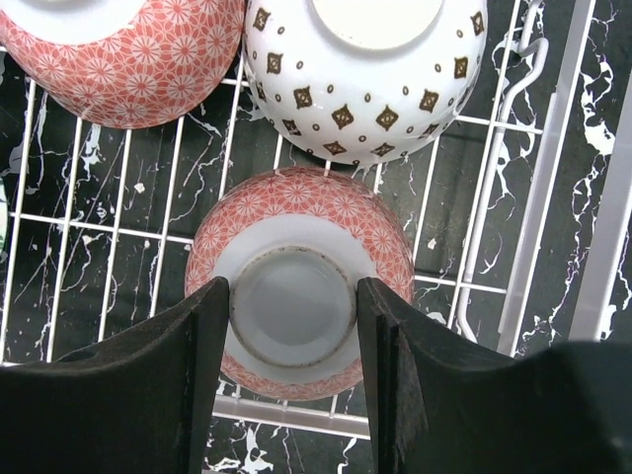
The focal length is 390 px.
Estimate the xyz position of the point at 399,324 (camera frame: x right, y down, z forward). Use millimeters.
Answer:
(20, 20, 95)

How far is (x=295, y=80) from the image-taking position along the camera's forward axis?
0.511 ft

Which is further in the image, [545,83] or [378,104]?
[545,83]

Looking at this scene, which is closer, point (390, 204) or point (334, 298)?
point (334, 298)

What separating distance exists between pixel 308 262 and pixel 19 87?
23.6cm

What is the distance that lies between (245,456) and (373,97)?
0.239 m

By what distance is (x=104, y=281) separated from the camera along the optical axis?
0.827ft

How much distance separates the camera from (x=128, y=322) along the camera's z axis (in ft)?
0.833

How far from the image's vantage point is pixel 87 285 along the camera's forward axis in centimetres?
25.2

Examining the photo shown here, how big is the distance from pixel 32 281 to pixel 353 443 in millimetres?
238

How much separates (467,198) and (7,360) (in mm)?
321

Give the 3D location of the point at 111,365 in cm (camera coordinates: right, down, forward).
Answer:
(-3.4, 2.0, 6.3)

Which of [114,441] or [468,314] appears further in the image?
[468,314]

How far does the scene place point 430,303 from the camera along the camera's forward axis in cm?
24.9

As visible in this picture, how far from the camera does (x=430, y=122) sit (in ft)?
0.555

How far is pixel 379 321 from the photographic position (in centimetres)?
10.8

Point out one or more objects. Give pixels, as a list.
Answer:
- rack floor [484, 287]

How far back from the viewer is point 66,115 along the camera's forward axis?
0.244m
